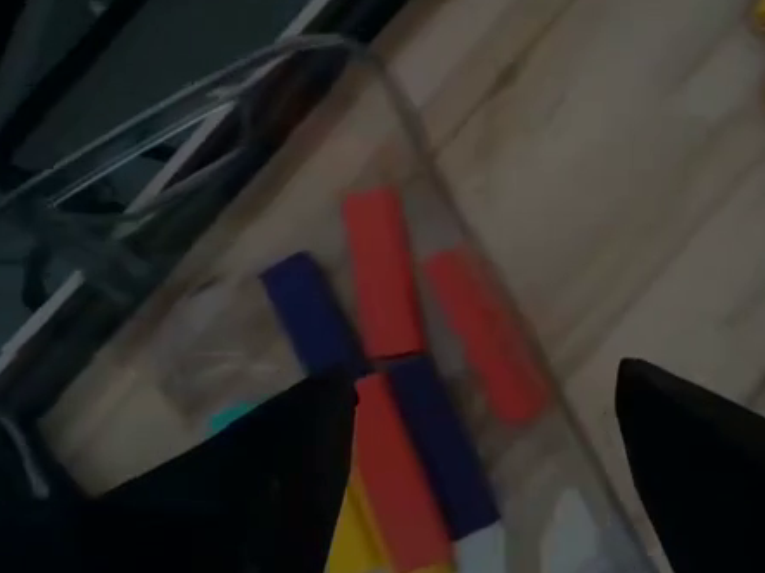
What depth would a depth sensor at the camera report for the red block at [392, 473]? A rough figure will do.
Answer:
Around 218 millimeters.
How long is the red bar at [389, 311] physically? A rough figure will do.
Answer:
Around 75 millimeters.
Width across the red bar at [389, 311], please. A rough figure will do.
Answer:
Around 25 millimeters.
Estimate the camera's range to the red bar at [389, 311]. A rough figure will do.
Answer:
Around 241 millimeters.
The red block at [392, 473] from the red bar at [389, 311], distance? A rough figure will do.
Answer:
Around 67 millimeters.
